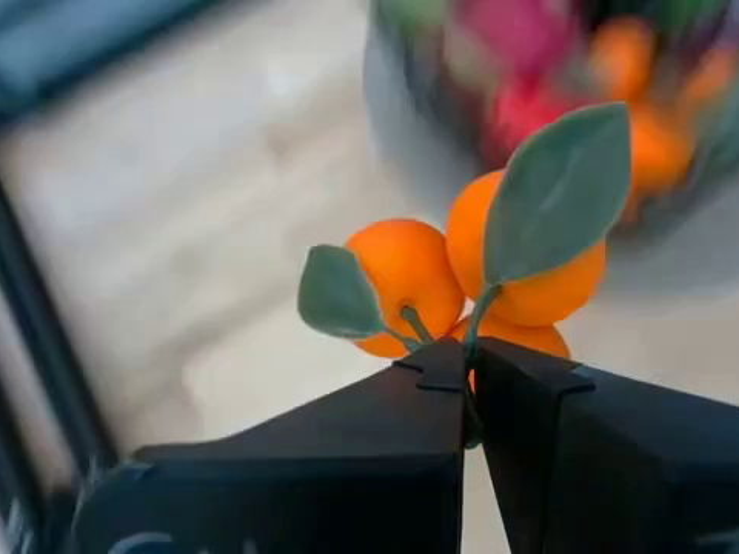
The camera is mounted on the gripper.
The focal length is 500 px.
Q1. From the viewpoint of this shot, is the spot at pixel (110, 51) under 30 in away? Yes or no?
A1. Yes

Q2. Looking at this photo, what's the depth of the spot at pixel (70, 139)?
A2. 383 mm

